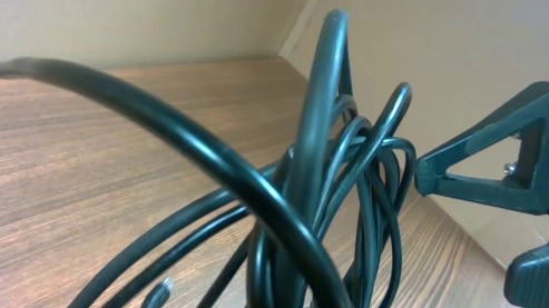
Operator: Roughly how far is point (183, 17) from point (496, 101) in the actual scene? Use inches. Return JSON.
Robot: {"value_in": 24.5}
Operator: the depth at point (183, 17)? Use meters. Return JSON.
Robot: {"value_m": 0.676}
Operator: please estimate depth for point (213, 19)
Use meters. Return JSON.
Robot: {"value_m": 0.726}
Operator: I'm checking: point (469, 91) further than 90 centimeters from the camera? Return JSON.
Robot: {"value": false}
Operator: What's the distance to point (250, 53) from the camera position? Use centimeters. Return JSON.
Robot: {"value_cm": 88.4}
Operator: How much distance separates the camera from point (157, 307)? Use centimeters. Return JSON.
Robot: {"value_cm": 38.8}
